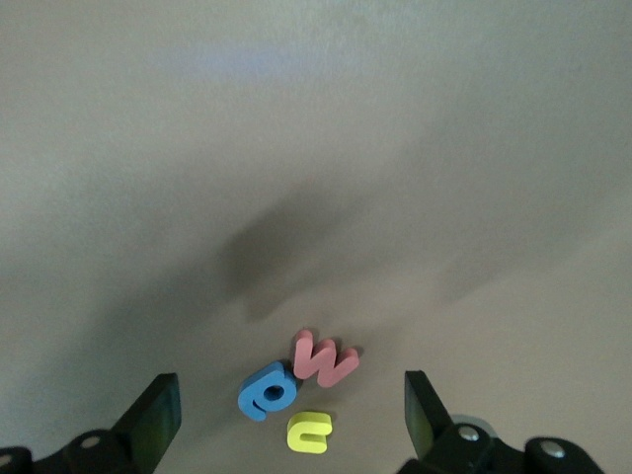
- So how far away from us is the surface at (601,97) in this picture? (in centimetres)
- 17.1 centimetres
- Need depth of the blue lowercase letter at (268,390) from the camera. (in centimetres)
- 21.1 centimetres
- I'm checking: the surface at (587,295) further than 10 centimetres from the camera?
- yes
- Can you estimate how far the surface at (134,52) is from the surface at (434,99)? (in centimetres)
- 12.6 centimetres
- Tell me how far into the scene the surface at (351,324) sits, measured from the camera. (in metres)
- 0.201 metres
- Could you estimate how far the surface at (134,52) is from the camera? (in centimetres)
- 15.2 centimetres
